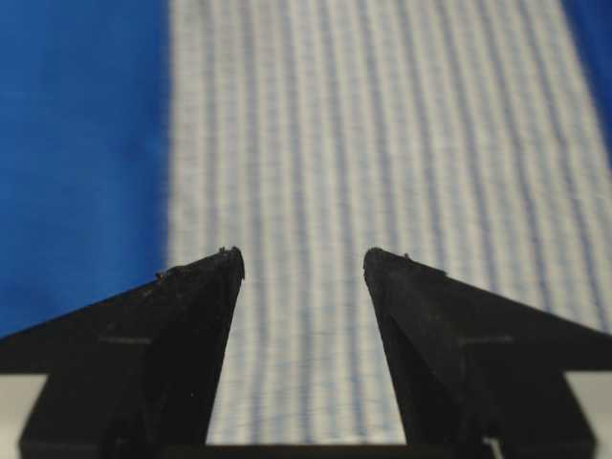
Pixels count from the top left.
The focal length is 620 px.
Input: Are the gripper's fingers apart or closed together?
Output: The fingers are apart.
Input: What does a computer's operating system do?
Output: It manages the computer's hardware and lets other programs run on it.
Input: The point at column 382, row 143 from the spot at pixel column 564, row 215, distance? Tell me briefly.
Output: approx 11.4cm
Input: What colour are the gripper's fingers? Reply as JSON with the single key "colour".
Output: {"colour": "black"}
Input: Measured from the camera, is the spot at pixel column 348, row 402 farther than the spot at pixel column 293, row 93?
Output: No
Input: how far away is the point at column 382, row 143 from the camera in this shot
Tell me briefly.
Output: Depth: 38.4cm.
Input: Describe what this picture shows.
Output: Two dark gripper fingers reach in from the bottom of the view over a striped cloth surface, with plain cloth-like areas along the sides.
